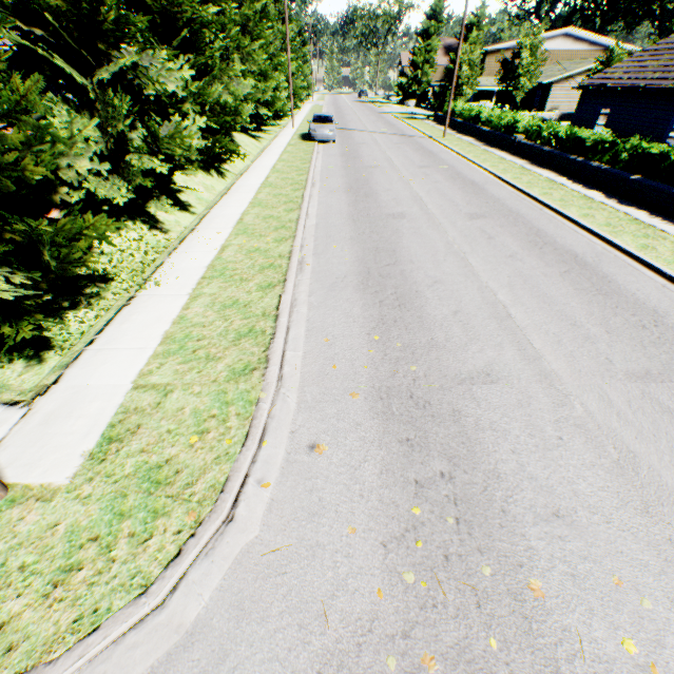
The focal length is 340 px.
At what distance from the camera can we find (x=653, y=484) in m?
3.87

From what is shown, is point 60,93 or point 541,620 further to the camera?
point 60,93

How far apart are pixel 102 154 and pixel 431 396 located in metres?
9.41

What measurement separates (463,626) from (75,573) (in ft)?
11.4

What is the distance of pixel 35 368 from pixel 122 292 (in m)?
2.32

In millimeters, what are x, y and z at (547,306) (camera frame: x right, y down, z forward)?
(4343, -627, 6939)

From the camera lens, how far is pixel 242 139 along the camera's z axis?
69.1 ft

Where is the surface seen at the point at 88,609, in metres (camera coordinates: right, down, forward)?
(-2.12, 2.32, 2.88)

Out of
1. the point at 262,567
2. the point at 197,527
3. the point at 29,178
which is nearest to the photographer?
the point at 262,567

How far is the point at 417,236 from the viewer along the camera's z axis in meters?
9.98

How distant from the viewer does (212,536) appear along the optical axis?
341 centimetres

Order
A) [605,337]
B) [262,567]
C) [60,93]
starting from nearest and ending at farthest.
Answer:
[262,567], [605,337], [60,93]

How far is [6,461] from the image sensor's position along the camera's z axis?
3989 mm

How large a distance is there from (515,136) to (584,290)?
59.3ft

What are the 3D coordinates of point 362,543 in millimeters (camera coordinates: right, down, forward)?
(253, 2064, 3363)

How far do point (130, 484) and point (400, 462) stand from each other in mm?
3090

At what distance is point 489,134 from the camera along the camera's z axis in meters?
24.0

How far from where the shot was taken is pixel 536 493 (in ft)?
12.4

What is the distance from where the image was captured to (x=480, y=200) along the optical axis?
1297cm

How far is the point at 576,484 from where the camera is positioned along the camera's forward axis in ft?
12.7

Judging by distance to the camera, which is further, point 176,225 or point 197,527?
point 176,225

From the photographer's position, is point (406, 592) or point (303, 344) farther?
point (303, 344)

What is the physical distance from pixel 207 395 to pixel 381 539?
2970 mm
